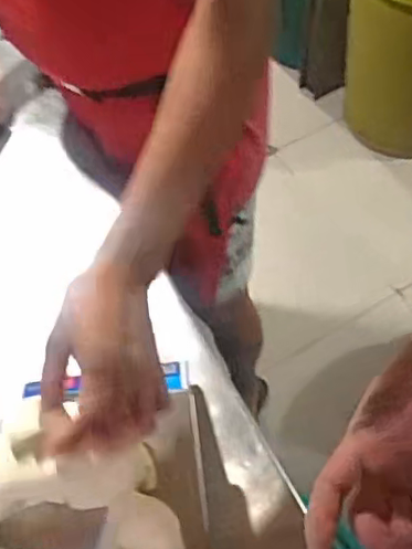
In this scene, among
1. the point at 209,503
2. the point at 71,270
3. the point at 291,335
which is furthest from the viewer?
the point at 291,335

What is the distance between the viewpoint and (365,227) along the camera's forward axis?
1779mm

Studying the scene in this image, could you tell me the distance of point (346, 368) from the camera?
4.987 ft

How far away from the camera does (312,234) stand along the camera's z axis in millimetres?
1790

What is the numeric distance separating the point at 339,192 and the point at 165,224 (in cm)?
135.7

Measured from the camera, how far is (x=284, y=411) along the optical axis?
1482 millimetres

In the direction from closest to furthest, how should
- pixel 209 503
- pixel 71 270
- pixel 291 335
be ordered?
pixel 209 503
pixel 71 270
pixel 291 335

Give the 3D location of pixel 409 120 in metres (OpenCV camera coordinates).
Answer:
(0.576, -0.433, 1.836)

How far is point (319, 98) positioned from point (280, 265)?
671 millimetres

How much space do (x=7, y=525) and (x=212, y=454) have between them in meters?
0.202

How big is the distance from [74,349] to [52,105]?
1.863ft

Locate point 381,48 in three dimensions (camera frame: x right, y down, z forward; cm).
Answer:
(44.7, -57.2, 166.3)

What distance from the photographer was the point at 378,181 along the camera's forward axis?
1844 mm

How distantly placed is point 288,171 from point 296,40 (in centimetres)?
38.5

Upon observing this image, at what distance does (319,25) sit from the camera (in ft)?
6.231

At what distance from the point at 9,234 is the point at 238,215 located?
0.316 metres

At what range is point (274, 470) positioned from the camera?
0.665 meters

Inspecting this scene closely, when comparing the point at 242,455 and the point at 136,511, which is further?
the point at 242,455

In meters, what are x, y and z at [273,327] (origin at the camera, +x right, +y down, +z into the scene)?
(0.171, 0.134, 1.639)

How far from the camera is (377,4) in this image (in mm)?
1550

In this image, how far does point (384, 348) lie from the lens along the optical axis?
154.2cm

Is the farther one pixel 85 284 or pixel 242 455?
pixel 242 455

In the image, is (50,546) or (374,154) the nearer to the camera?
(50,546)
